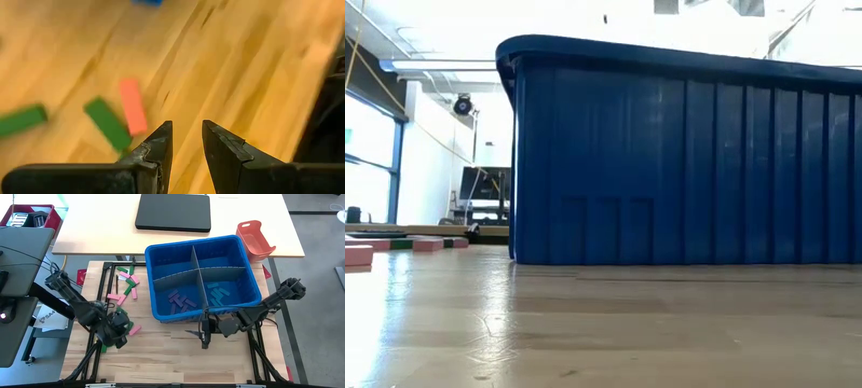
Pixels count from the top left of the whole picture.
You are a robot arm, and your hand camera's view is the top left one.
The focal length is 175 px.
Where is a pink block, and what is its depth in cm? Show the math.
Pixel: (132, 106)
Endpoints: (126, 78), (139, 132)
Size in pixels = √((139 − 126)² + (132 − 78)²) = 56 px
True size ≈ 7.6 cm
Distance = focal length × true size / size in pixels = 175 × 7.6 / 56 = 23.8 cm
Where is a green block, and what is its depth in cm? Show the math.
Pixel: (108, 123)
Endpoints: (91, 101), (128, 147)
Size in pixels = √((128 − 91)² + (147 − 101)²) = 59 px
True size ≈ 7.7 cm
Distance = focal length × true size / size in pixels = 175 × 7.7 / 59 = 22.8 cm
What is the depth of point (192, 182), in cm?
25.9
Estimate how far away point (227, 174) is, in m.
0.07
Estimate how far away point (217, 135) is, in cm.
8.2
